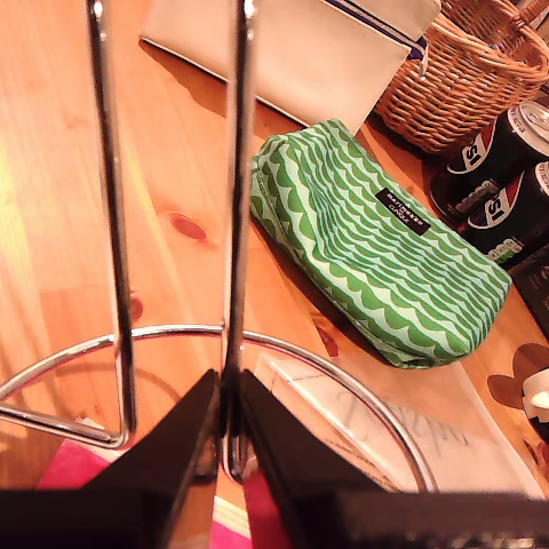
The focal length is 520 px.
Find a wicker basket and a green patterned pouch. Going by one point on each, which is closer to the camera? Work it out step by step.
Wicker basket: at (491, 63), depth ≈ 46.0 cm
Green patterned pouch: at (416, 291), depth ≈ 37.0 cm
Comparison: 37.0 < 46.0
Closer to the camera: green patterned pouch
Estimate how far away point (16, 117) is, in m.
0.38
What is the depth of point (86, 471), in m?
0.27
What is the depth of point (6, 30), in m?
0.42
